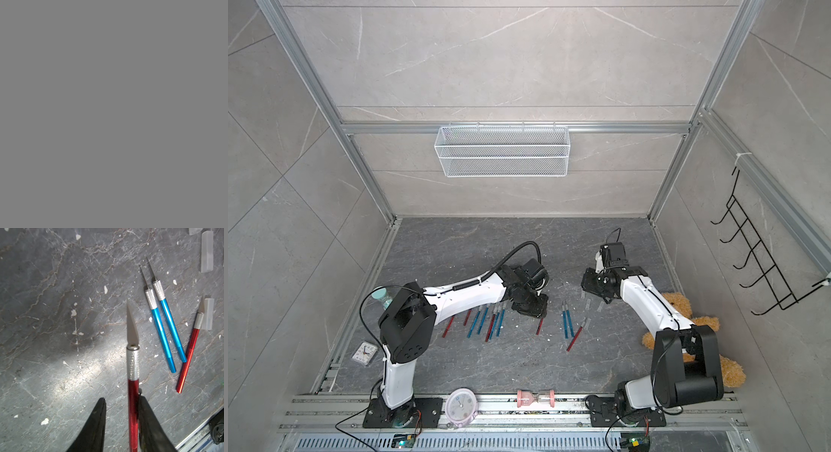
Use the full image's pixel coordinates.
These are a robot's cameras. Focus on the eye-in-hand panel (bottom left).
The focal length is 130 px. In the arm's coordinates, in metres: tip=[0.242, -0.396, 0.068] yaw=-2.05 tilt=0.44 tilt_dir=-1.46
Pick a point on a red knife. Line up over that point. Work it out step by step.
Red knife: at (132, 412)
Spot straight below the gripper: (121, 406)
Gap right in the image ≈ 0.003 m
Gap up in the image ≈ 0.006 m (as if seen from straight overhead; perspective puts the point's pixel below the landing spot)
Image right, in the arm's axes = (cos(yaw), sin(yaw)) = (cos(-2.05), sin(-2.05)) = (-0.461, -0.887)
Image up, in the arm's axes = (-sin(yaw), cos(yaw)) = (0.887, -0.461)
Move = gap right × image right + gap up × image up = 0.003 × (-0.461, -0.887) + 0.006 × (0.887, -0.461) = (0.004, -0.005) m
Target = tip + move = (0.242, -0.396) + (0.004, -0.005) = (0.246, -0.401) m
Length of the move = √(0.004² + (-0.005)²) = 0.006 m
Lined up already (within 0.02 m)? 0.006 < 0.02, so yes
